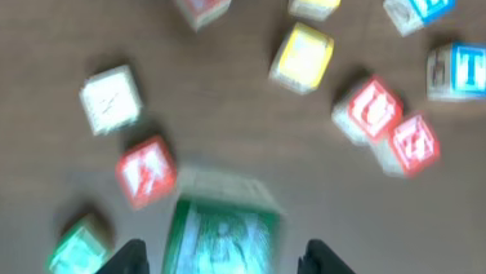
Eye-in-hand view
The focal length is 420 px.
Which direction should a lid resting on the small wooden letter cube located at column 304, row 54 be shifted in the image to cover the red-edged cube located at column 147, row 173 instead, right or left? left
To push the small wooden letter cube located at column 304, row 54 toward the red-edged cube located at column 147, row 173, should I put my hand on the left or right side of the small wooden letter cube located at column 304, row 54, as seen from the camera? right
